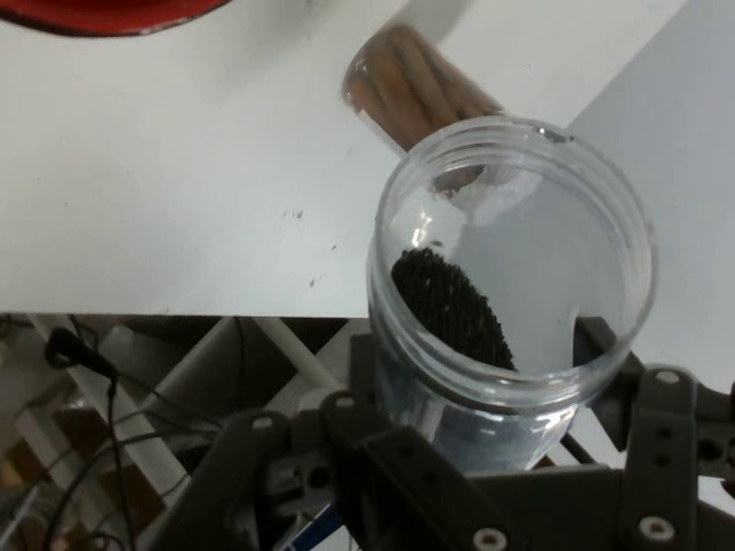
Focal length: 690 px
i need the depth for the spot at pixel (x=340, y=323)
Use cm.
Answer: 134.0
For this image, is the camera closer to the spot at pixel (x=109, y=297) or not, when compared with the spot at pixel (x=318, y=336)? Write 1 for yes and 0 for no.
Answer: 1
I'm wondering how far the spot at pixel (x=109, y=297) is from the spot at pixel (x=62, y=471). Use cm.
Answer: 126.3
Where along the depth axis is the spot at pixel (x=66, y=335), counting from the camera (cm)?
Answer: 75.6
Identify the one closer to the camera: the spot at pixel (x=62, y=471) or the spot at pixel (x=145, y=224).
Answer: spot at pixel (x=145, y=224)
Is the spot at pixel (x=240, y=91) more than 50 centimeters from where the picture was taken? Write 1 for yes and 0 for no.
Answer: 0
